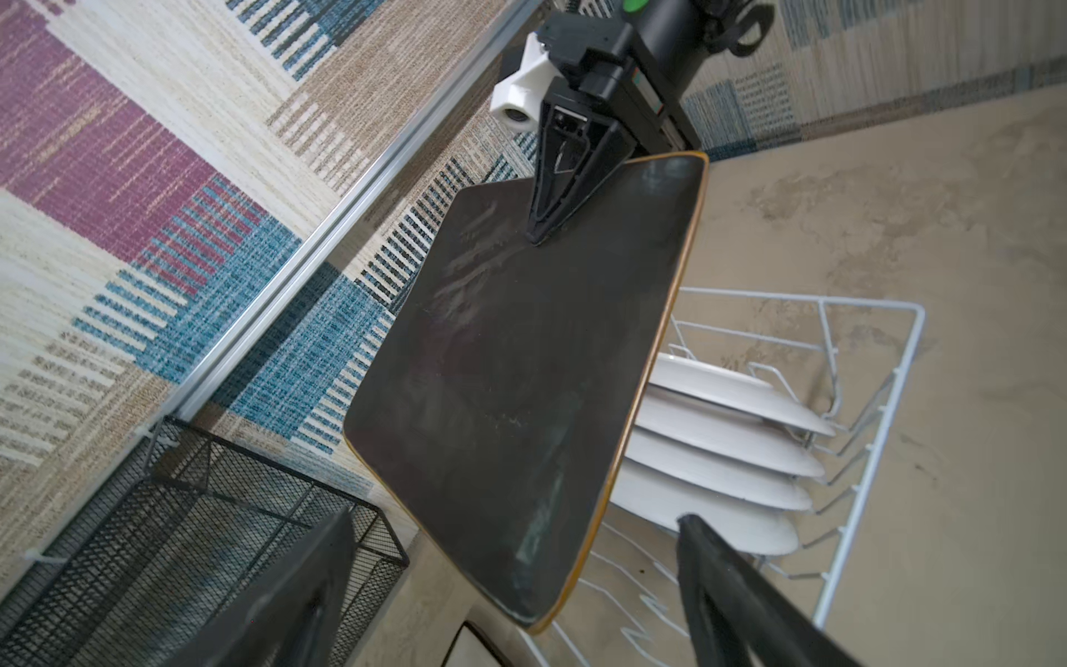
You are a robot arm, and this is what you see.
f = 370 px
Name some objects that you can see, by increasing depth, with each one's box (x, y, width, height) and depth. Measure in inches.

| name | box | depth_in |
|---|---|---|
| white plate | [611, 460, 188, 95] | 9.1 |
| white plate | [625, 427, 187, 84] | 9.2 |
| white plate | [636, 385, 189, 92] | 9.6 |
| white plate | [649, 353, 186, 83] | 10.1 |
| black mesh basket | [0, 418, 408, 248] | 18.4 |

